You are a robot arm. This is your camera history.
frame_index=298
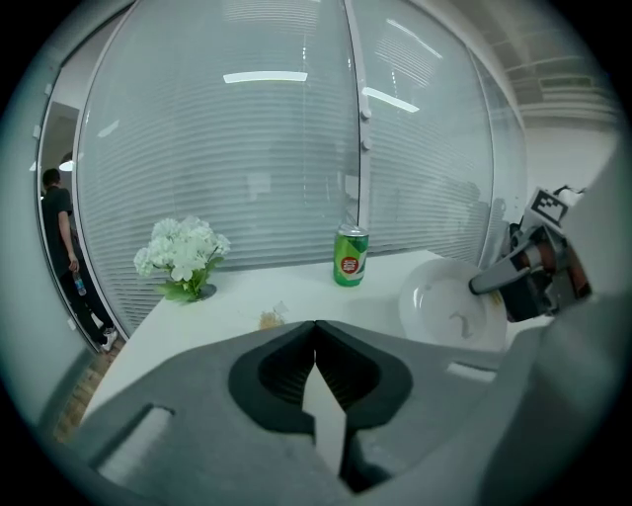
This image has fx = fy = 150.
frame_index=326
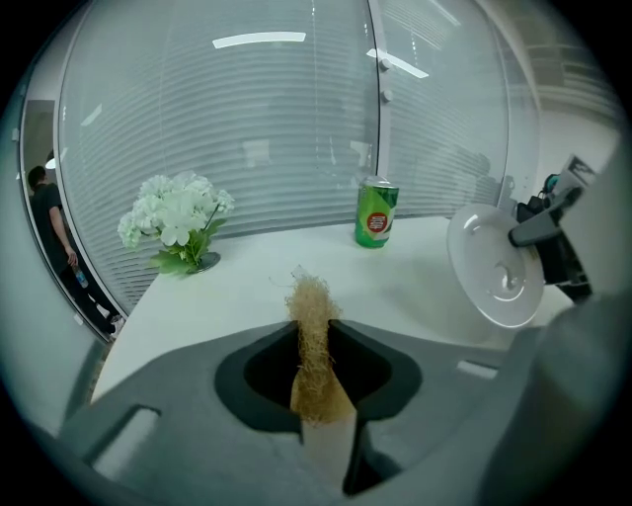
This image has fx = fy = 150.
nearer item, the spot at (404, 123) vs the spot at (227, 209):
The spot at (227, 209).
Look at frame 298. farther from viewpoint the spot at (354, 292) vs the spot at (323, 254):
The spot at (323, 254).
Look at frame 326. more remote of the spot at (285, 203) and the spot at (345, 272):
The spot at (285, 203).
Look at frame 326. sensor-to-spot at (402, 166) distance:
38.3 cm.
